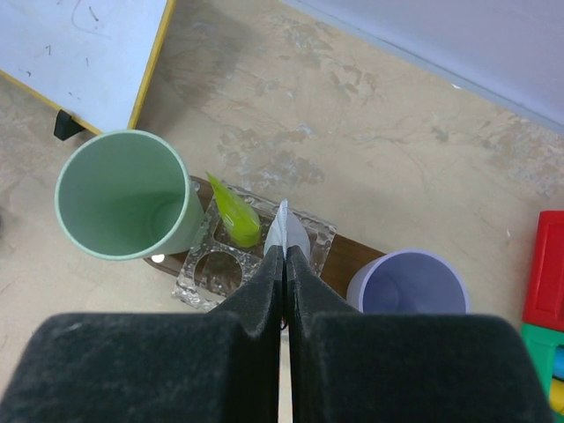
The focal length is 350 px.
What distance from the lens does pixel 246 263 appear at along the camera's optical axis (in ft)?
0.87

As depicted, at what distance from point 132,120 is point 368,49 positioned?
29.0 centimetres

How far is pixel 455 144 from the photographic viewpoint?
1.332ft

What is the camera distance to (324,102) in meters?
0.41

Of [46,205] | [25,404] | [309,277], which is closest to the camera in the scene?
[25,404]

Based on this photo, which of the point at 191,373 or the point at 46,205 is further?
the point at 46,205

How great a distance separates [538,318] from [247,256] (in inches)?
11.53

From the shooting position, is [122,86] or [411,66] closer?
[122,86]

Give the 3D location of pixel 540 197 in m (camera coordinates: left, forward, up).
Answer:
(-0.294, 0.398, 0.021)

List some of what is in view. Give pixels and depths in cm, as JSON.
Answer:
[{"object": "pale tube", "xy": [284, 229], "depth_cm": 15.0}, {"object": "rack", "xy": [207, 273], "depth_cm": 26.4}, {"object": "green tube", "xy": [234, 216], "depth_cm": 22.9}]

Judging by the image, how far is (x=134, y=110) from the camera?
0.35 meters

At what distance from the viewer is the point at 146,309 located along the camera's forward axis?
0.36 metres

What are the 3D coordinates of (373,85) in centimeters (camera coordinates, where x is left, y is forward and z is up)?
(-10.3, 41.6, 15.8)

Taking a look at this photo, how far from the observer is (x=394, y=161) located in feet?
1.31

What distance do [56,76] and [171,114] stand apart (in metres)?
0.12

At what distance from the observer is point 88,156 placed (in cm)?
23.4

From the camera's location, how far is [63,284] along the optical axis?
36.0cm

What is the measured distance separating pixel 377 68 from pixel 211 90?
8.01 inches
